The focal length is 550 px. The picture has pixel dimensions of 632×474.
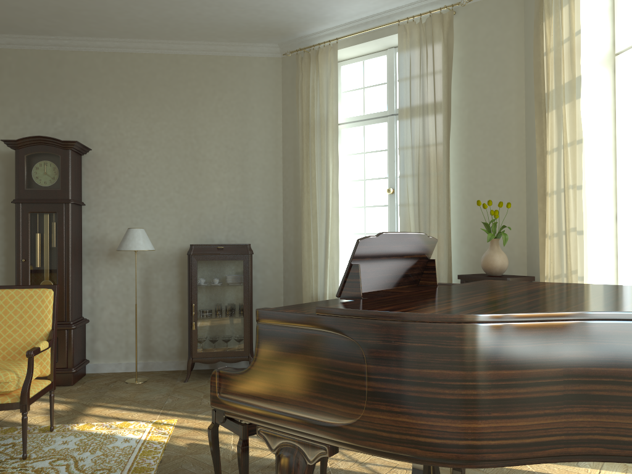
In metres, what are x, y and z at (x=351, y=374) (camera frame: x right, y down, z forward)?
(0.11, 0.43, 1.73)

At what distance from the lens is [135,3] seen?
16.5 ft

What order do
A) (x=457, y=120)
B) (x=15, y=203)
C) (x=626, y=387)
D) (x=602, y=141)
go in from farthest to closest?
(x=15, y=203) > (x=457, y=120) > (x=602, y=141) > (x=626, y=387)

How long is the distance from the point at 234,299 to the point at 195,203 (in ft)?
4.05

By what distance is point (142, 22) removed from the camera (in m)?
5.46

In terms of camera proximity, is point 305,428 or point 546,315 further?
point 305,428

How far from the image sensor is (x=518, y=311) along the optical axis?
5.41ft

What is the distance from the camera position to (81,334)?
18.5ft

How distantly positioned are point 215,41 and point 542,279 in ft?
13.8

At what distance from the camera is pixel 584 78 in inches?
151

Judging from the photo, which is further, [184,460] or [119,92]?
[119,92]

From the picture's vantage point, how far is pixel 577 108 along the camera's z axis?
3.51 m

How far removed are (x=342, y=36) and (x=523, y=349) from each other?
14.8 ft

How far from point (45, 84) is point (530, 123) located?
492 centimetres

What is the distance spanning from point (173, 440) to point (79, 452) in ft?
1.99

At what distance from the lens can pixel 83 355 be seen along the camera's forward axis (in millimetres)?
5709

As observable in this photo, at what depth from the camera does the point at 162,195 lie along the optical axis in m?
6.03

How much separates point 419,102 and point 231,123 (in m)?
2.23

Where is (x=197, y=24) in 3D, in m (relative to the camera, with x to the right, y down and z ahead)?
(-1.20, -2.14, 5.52)

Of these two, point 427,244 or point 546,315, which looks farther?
point 427,244

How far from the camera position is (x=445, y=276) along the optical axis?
15.8 feet

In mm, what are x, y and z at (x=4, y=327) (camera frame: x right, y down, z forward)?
(-2278, 660, 3997)

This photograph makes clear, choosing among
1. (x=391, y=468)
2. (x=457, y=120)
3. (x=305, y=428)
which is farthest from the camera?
(x=457, y=120)
